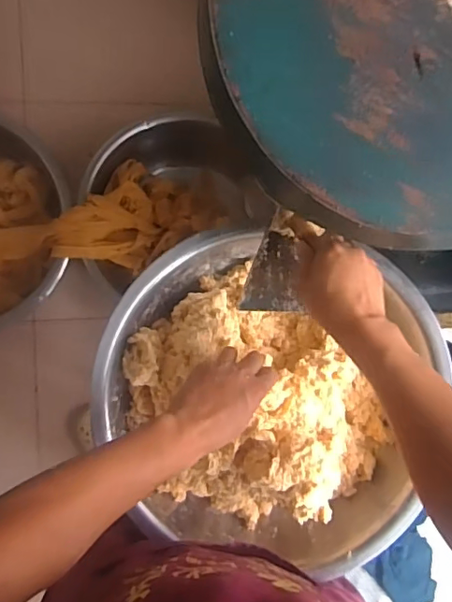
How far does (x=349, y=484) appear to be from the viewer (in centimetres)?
72.1

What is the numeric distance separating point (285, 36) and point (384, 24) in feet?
0.210

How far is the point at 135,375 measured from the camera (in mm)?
646

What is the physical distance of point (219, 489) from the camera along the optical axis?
687 mm

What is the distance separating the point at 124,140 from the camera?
4.490 feet

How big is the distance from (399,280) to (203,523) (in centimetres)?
41.4

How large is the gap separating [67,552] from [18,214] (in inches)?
44.49

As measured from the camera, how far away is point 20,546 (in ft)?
1.314

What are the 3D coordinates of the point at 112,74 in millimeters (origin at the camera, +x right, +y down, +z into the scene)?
(-317, -633, 1538)

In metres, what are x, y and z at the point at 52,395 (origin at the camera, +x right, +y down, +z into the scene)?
(-0.475, 0.262, 1.449)

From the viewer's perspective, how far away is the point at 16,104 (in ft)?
4.859

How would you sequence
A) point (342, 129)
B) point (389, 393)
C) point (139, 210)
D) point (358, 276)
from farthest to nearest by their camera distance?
1. point (139, 210)
2. point (358, 276)
3. point (389, 393)
4. point (342, 129)

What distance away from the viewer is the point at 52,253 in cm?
131.5

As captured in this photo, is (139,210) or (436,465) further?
(139,210)

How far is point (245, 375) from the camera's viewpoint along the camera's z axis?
1.753 feet

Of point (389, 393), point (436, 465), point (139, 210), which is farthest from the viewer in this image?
point (139, 210)

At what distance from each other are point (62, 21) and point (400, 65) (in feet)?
4.659

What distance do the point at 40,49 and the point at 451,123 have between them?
4.652 feet

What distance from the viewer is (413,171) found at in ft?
1.125

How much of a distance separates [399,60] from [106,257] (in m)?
1.073

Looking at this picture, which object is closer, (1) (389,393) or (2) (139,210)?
(1) (389,393)

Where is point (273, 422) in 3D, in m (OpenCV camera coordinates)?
(0.058, 0.149, 0.635)
